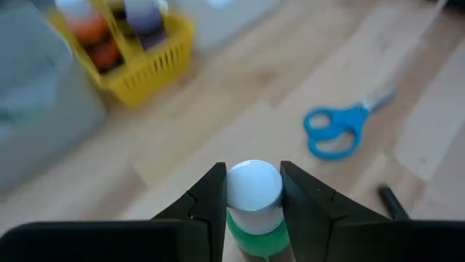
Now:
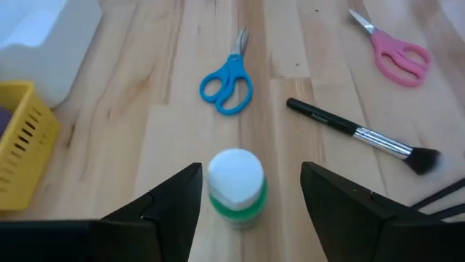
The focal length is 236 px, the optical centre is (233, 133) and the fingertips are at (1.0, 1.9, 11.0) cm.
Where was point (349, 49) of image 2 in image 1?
out of view
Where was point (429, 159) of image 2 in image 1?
out of view
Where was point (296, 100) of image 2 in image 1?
[392, 192]
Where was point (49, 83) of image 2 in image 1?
[206, 32]
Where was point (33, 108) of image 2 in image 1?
[181, 44]
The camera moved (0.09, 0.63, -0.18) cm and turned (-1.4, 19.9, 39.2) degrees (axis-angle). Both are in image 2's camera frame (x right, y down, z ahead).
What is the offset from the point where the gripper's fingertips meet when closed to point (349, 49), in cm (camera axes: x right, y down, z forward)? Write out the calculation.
In image 1: out of view, so can't triangulate
Estimated depth ≈ 27.2 cm
Right of the camera = (x - centre x) * depth / focal length = (349 - 233) * 27.2 / 236 = 13.4 cm
Down from the camera = (y - centre y) * depth / focal length = (49 - 133) * 27.2 / 236 = -9.7 cm
From the fingertips = (right, down, depth) - fingertips = (13.4, -9.7, 27.2) - (1.0, 1.9, 11.0) = (12.4, -11.6, 16.2) cm
Would the fingertips close on that exact spot? no
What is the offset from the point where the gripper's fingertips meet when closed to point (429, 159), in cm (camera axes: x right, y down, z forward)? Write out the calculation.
In image 1: out of view, so can't triangulate
Estimated depth ≈ 19.5 cm
Right of the camera ≈ 16.4 cm
Down from the camera ≈ 2.2 cm
From the fingertips = (right, down, depth) - fingertips = (16.4, 2.2, 19.5) - (1.0, 1.9, 11.0) = (15.4, 0.3, 8.5) cm
Would the fingertips close on that exact spot? no
